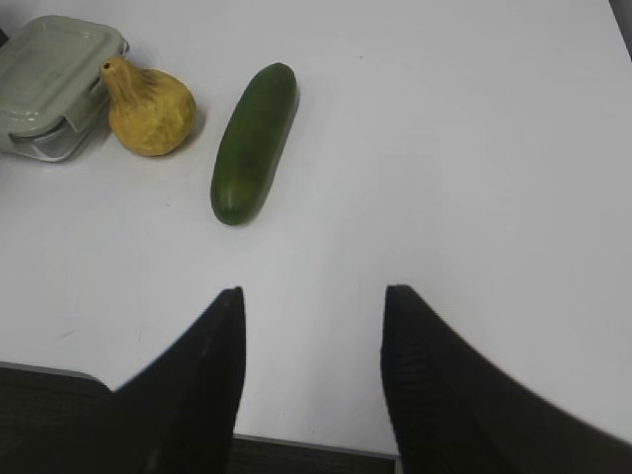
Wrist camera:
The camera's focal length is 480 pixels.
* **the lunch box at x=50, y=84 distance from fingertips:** 373 millimeters
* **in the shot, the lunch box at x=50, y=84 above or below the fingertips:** above
